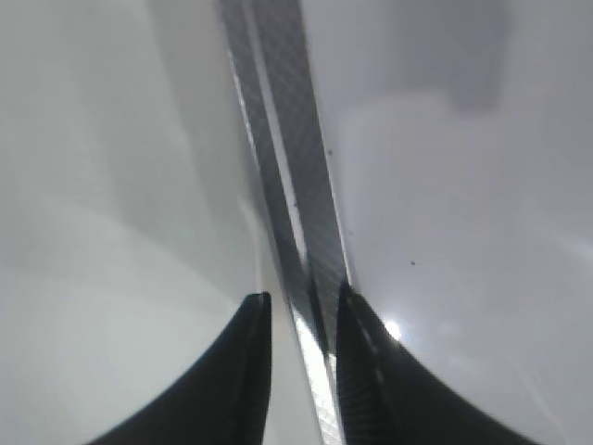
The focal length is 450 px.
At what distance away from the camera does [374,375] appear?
0.079m

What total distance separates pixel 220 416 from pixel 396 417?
27mm

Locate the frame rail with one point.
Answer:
(288, 167)

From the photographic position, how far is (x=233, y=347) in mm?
90

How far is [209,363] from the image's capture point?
0.085 meters

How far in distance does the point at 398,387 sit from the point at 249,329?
0.111 feet

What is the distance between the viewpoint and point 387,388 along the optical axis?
7.8cm

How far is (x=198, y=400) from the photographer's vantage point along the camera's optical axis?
74 mm

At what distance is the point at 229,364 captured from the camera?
8.4 cm

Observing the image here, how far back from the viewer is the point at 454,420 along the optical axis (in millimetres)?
68

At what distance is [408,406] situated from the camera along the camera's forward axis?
0.071 metres

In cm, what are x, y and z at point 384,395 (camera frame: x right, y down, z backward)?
(1.4, 3.0, -7.3)

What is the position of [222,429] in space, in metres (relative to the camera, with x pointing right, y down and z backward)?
(-0.010, 0.031, -0.064)
